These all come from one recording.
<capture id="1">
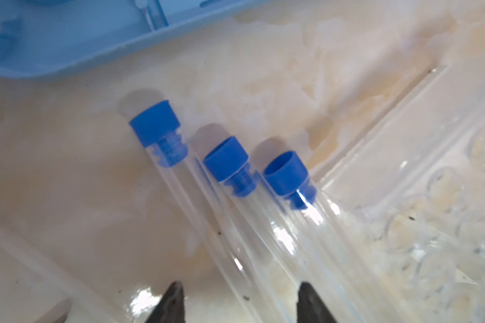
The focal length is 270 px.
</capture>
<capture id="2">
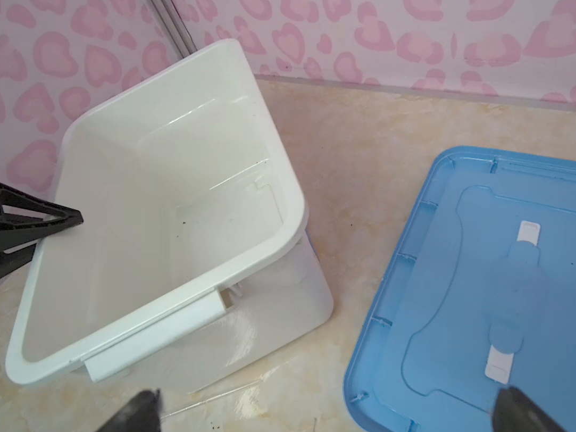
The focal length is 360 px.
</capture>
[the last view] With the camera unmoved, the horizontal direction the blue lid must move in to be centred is left.
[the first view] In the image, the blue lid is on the left.
